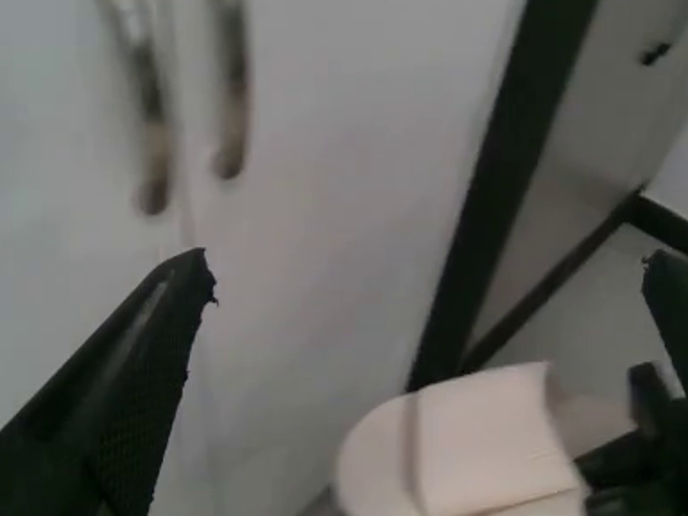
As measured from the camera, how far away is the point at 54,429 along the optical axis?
83 mm

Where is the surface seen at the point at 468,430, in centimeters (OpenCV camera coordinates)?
(6.8, 9.4, 30.4)

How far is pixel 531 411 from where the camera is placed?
29.9 cm

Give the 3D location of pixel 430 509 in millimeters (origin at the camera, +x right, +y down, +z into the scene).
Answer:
(46, 131, 292)

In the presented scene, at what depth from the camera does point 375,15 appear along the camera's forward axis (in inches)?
11.39

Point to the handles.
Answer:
[147, 90]

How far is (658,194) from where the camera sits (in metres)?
1.181

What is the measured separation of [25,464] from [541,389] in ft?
0.930

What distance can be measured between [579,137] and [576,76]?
135 mm

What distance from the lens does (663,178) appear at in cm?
115.9

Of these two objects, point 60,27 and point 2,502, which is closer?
point 2,502

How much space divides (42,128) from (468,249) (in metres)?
0.416

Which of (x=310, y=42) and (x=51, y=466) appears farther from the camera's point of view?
(x=310, y=42)

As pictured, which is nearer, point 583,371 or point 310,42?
point 310,42

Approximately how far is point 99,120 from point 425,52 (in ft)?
0.673

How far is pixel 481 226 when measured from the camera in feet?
1.746

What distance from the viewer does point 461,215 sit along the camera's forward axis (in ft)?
1.713

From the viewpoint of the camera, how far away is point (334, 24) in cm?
26.8
